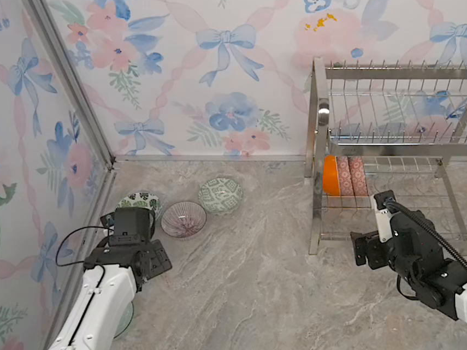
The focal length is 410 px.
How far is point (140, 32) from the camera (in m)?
0.96
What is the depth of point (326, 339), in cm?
88.7
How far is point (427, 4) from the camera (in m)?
0.92
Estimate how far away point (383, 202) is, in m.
0.74
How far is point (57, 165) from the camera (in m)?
1.01
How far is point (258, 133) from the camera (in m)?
1.20
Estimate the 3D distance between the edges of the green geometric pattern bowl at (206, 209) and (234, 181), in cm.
10.8
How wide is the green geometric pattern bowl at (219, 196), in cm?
11.3
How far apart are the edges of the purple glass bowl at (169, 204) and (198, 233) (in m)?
0.10
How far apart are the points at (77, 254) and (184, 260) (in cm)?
30.7
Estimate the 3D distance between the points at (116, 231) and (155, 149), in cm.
61.8
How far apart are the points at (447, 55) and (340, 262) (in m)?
0.58
